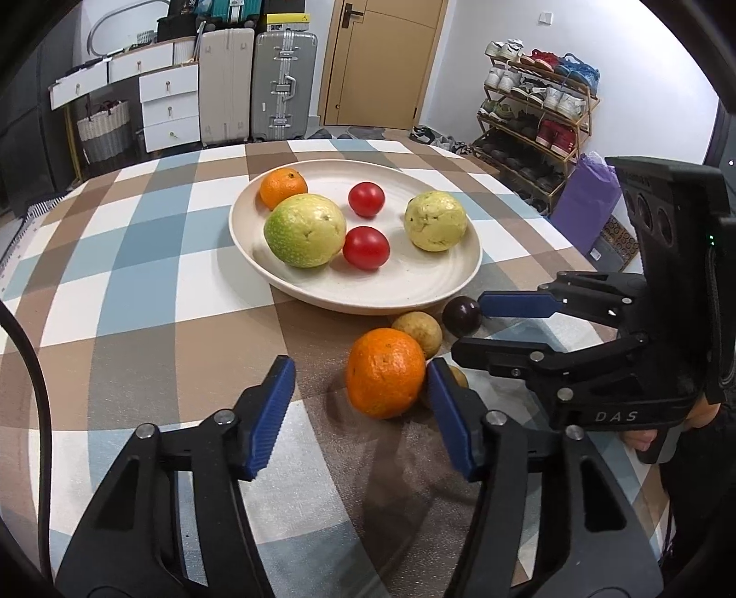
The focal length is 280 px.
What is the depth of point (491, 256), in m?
0.248
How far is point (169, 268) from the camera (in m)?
0.172
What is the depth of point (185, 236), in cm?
19.8
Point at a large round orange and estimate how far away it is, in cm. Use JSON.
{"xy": [385, 371], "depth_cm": 10.7}
